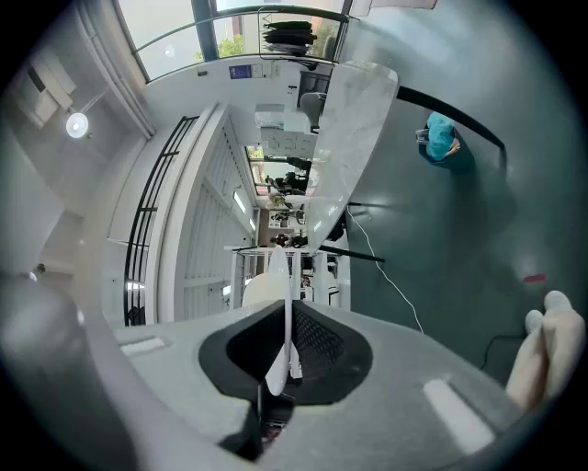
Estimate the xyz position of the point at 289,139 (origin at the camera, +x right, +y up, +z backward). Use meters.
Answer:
(-0.055, 2.421, -3.168)

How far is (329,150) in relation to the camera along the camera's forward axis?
0.673 meters

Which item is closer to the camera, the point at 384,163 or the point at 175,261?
the point at 384,163

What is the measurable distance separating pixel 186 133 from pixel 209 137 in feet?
3.624

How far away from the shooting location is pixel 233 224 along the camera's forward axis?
4.546 m

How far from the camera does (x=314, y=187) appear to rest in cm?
99.2

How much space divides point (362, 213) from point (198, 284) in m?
2.992

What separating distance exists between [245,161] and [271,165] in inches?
38.05

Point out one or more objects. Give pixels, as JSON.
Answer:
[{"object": "white plate", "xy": [277, 277]}]

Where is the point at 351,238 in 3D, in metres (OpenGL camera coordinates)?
(0.820, -0.068, -1.832)

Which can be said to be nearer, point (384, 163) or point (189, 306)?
point (384, 163)

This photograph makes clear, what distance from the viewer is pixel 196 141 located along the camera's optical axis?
79.89 inches

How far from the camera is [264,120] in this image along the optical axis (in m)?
2.751

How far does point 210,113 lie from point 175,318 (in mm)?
3907

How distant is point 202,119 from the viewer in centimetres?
210.3

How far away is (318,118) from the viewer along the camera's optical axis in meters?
1.489

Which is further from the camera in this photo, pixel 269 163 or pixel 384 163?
pixel 269 163

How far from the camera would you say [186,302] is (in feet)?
6.594
